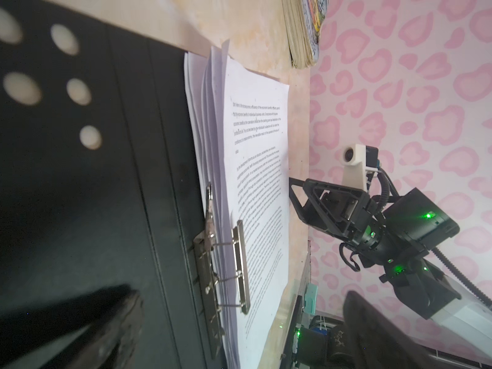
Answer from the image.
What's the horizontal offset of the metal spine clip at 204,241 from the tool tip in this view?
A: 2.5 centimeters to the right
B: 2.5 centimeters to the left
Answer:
B: 2.5 centimeters to the left
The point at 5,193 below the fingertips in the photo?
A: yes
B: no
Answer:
B: no
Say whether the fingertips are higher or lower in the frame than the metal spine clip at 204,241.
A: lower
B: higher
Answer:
A: lower
